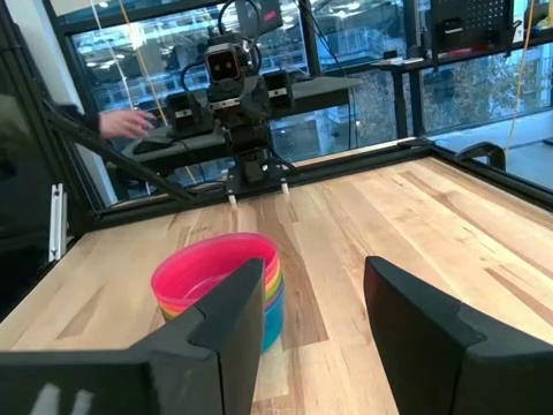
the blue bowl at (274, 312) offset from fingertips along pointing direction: 7.3 inches
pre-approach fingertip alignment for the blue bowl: 0.7 inches left, 5.8 inches down
